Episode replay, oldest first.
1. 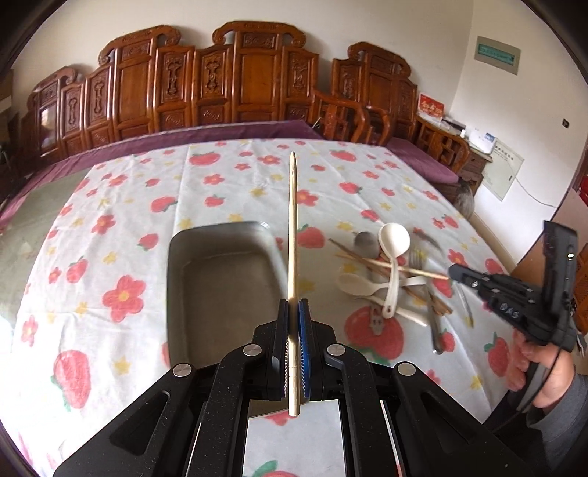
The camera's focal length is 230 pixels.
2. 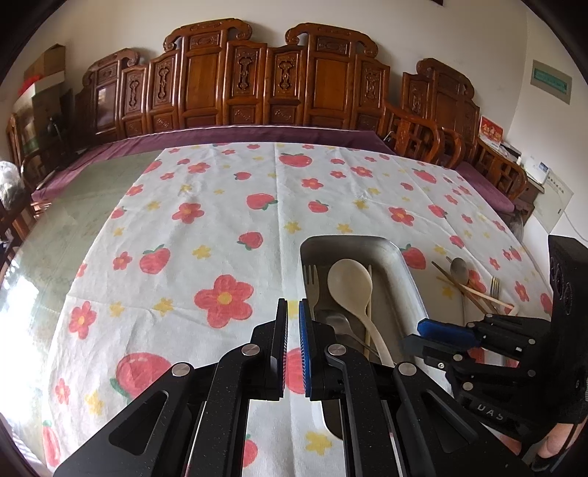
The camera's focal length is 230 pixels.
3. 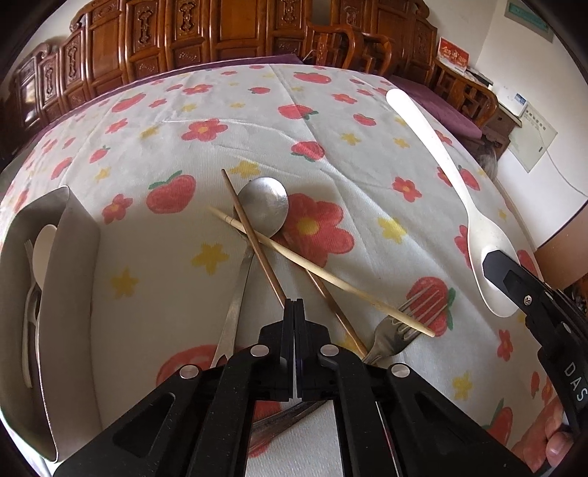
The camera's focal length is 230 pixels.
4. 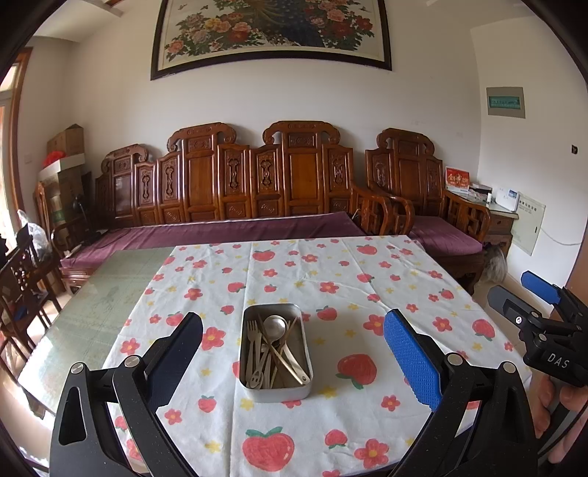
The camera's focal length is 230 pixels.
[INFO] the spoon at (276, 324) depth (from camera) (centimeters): 46.4
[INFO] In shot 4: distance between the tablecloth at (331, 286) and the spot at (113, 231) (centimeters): 170.5
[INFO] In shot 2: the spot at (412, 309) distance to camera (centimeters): 21.7
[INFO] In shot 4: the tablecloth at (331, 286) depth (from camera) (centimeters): 62.8
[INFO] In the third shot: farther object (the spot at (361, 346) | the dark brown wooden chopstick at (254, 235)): dark brown wooden chopstick at (254, 235)
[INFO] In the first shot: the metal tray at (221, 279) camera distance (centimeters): 26.8
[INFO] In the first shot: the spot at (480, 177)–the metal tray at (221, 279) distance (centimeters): 199.4
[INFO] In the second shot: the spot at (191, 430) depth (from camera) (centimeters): 5.0
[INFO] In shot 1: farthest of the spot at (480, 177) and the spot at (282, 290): spot at (480, 177)
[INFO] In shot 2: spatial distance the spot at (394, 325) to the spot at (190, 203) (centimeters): 37.1
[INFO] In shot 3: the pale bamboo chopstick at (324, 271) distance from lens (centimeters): 14.8
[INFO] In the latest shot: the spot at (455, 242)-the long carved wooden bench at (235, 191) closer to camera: spot at (455, 242)
